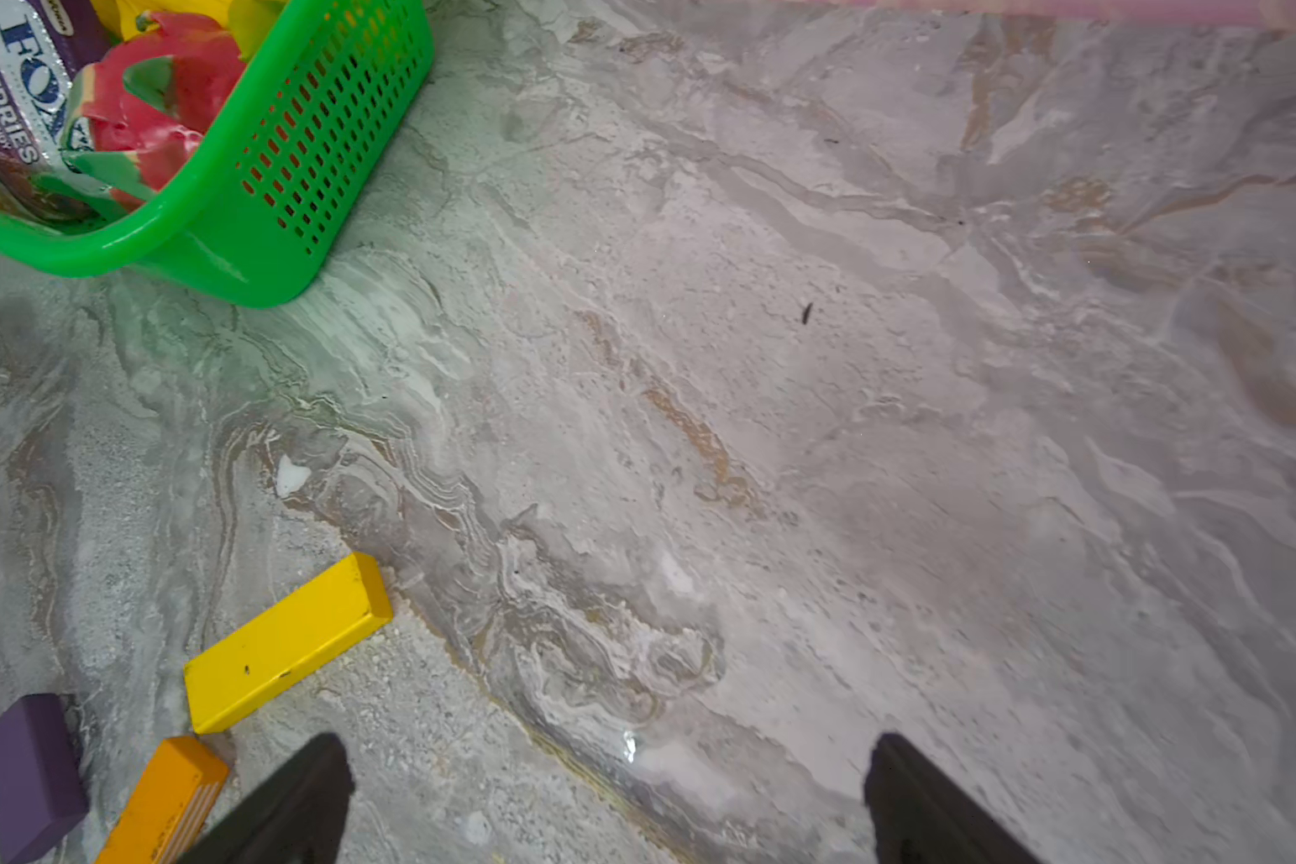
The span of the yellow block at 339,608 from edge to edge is thirty-three millimetres.
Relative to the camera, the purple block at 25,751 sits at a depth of two hundred fifty-five millimetres.
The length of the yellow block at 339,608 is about ninety-five millimetres.
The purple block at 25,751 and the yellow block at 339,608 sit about one hundred sixty-four millimetres from each other.
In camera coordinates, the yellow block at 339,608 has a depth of two hundred thirty-eight millimetres.
